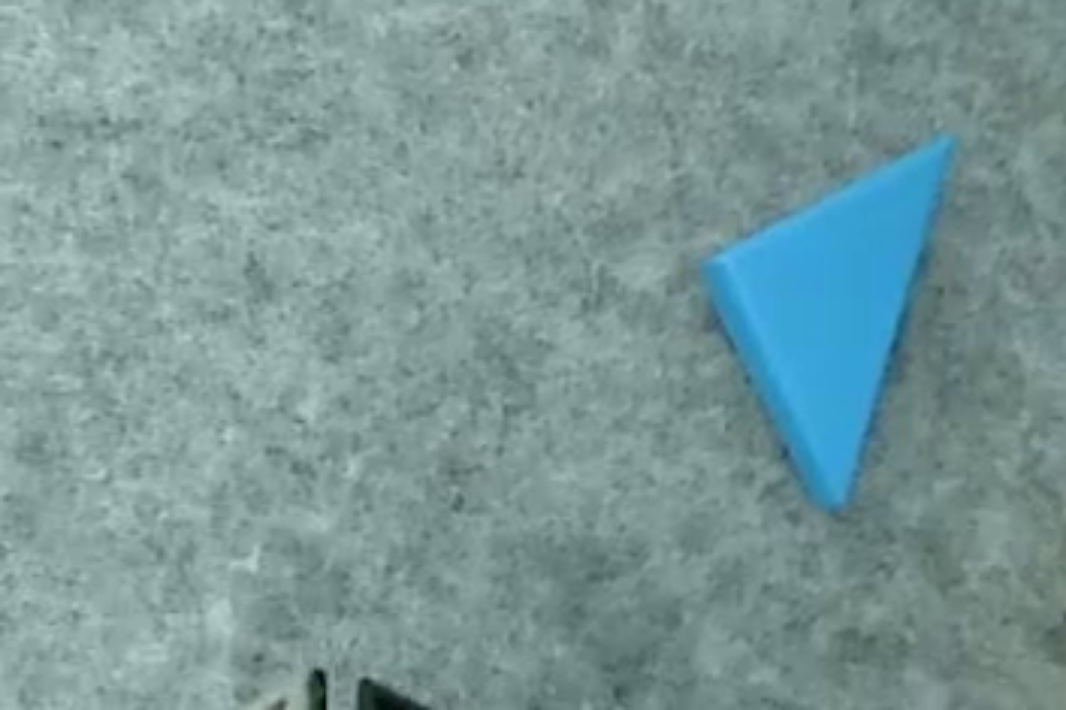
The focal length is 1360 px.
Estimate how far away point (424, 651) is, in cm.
16.9
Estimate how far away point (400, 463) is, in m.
0.170
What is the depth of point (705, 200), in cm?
17.4
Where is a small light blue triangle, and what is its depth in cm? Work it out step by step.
Location: (831, 315)
Edge pixels: (704, 267), (897, 325)
Span in pixels = sqrt((897 - 704)**2 + (325 - 267)**2) = 202 px
Actual span ~ 2.5 cm
Distance from the camera = focal length * actual span / span in pixels = 1360 * 2.5 / 202 = 16.8 cm
